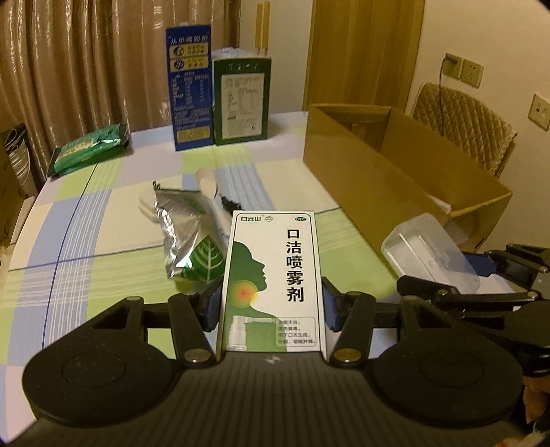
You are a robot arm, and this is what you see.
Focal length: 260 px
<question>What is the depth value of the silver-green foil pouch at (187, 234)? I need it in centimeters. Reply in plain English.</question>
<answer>About 30.5 cm.</answer>
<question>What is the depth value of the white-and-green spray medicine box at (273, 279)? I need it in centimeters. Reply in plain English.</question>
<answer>About 13.6 cm.</answer>
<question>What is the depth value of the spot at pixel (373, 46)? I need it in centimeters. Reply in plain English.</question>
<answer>About 69.6 cm.</answer>
